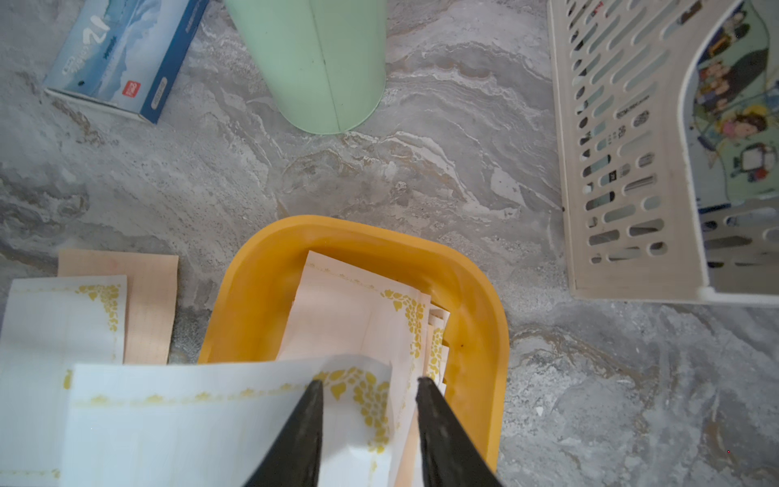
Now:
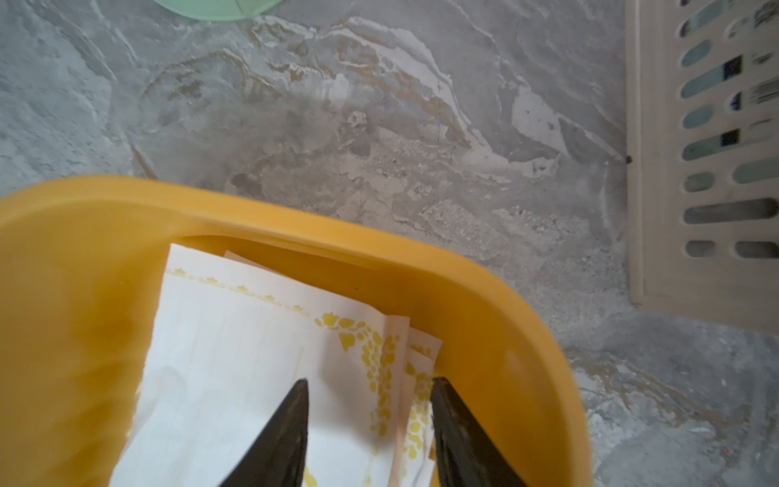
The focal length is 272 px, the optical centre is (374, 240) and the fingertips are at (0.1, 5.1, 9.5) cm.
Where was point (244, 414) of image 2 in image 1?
[341, 346]
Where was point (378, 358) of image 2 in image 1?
[414, 314]
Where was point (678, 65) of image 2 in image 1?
[580, 158]
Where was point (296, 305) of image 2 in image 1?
[370, 285]
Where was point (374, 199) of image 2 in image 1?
[410, 230]
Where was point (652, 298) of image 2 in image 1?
[580, 290]
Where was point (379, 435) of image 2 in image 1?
[414, 357]
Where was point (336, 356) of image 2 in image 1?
[391, 313]
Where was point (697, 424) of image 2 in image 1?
[621, 377]
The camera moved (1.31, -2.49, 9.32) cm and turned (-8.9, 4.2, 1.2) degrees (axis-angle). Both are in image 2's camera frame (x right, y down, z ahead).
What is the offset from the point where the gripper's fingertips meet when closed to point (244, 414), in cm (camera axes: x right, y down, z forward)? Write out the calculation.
Same point in image 1: (341, 346)
Lens distortion: small
Without the rotation = (341, 346) rotated by (8.9, -4.2, -1.2) degrees = (324, 301)
Shift in y = 301 - 414 = -113 px
Pixels from centre = 301 - 240 = 61 px
Depth = (focal length * move down - pixels from centre * move ahead) / shift = (272 * (-2.49) - 61 * 9.32) / (-113) = (-677.28 - 568.52) / (-113) = -1245.8 / (-113) = 11.0 cm
Right of the camera ~ -5.3 cm
Down from the camera ~ 6.5 cm
From the fingertips = (right, down, depth) - fingertips = (-5.3, 6.5, 11.0) - (0.1, 5.1, 9.5) = (-5.4, 1.4, 1.5) cm
If I closed now, would that point be between the fingertips? no
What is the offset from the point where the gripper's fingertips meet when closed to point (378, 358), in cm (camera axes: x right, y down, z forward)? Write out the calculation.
Same point in image 1: (414, 314)
Lens distortion: small
Without the rotation = (414, 314) rotated by (8.9, -4.2, -1.2) degrees = (394, 269)
Shift in y = 269 - 358 = -89 px
Pixels from centre = 269 - 240 = 29 px
Depth = (focal length * move down - pixels from centre * move ahead) / shift = (272 * (-2.49) - 29 * 9.32) / (-89) = (-677.28 - 270.28) / (-89) = -947.56 / (-89) = 10.6 cm
Right of the camera ~ 0.2 cm
Down from the camera ~ 4.3 cm
From the fingertips = (right, down, depth) - fingertips = (0.2, 4.3, 10.6) - (0.1, 5.1, 9.5) = (0.1, -0.8, 1.1) cm
If I closed now, would that point be between the fingertips? maybe
